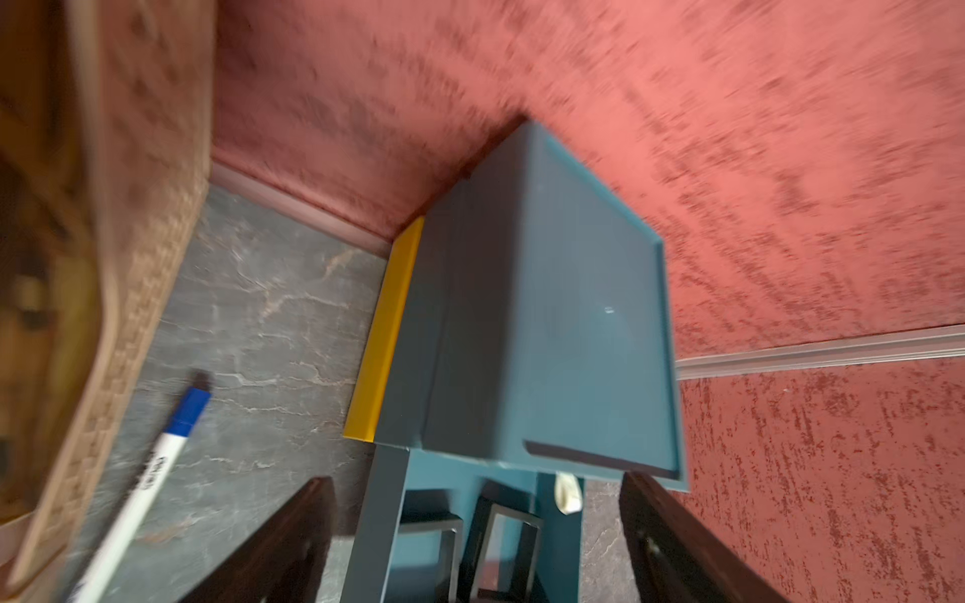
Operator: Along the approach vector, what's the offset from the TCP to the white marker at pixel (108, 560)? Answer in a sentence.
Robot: The forward distance from the fingertips along the gripper's axis to the white marker at pixel (108, 560) is 5.6 cm.
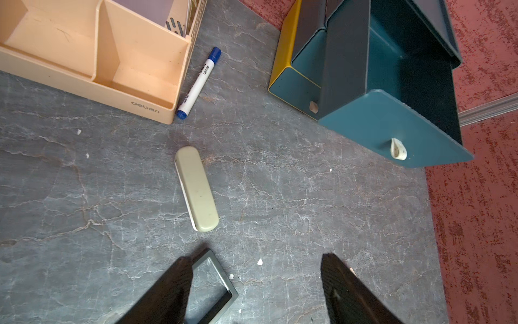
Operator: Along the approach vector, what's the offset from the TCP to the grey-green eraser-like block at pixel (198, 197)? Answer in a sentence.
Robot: The forward distance from the fingertips along the gripper's axis to the grey-green eraser-like block at pixel (198, 197) is 12.0 cm.
